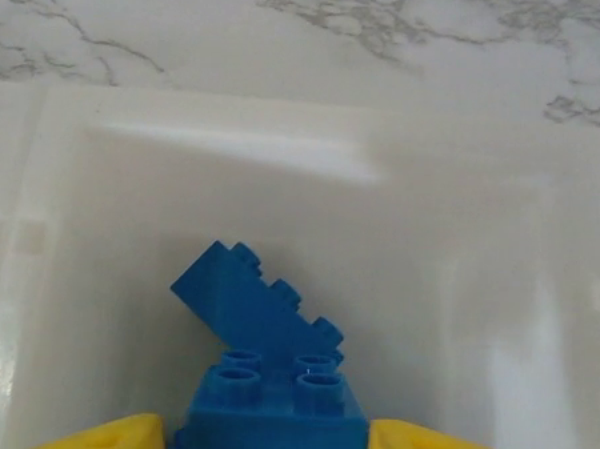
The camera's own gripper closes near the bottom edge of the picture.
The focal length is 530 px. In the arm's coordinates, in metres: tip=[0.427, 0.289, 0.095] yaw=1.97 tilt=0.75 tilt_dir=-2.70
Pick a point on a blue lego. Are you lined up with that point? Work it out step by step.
Blue lego: pixel (267, 399)
Where the gripper would land if it went straight down: (267, 445)
Error right in the image: about 0.000 m
Error up in the image: about 0.008 m
Image right, in the arm's axes = (cos(yaw), sin(yaw)) = (cos(1.97), sin(1.97)) = (-0.389, 0.921)
Image up, in the arm's axes = (-sin(yaw), cos(yaw)) = (-0.921, -0.389)
Move = error right * image right + error up * image up = 0.000 * (-0.389, 0.921) + 0.008 * (-0.921, -0.389) = (-0.007, -0.003) m
Target = tip + move = (0.427, 0.289) + (-0.007, -0.003) = (0.420, 0.286) m
Length of the move = sqrt((-0.007)^2 + (-0.003)^2) = 0.008 m
Lined up (within 0.02 m)? 0.008 < 0.02, so yes
